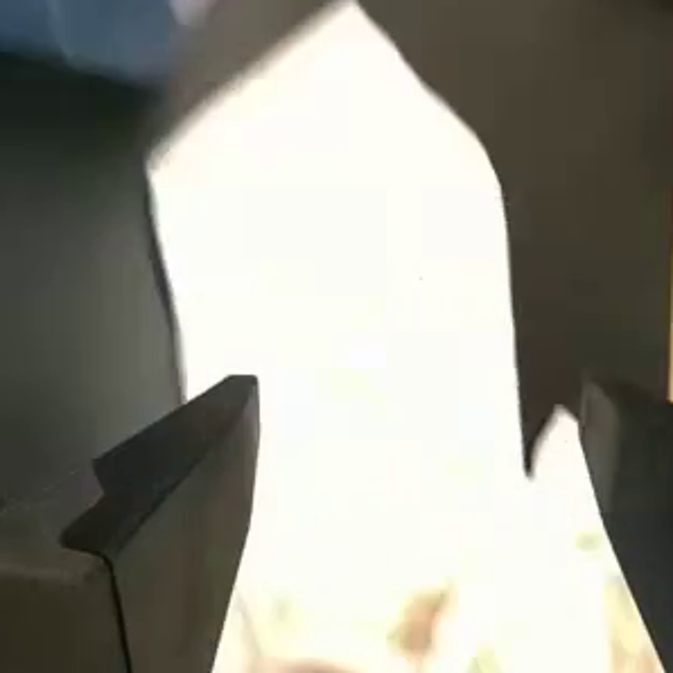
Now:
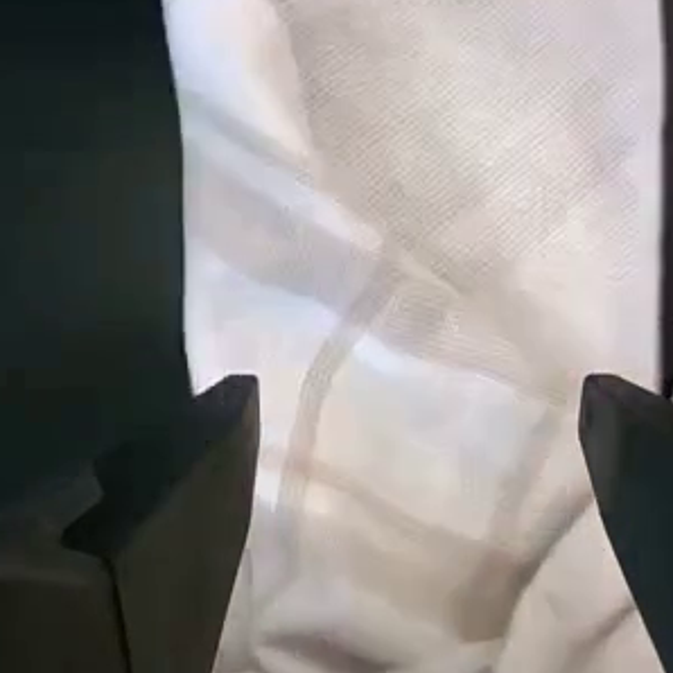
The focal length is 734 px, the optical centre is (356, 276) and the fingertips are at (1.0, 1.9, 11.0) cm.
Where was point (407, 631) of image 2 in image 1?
[357, 645]
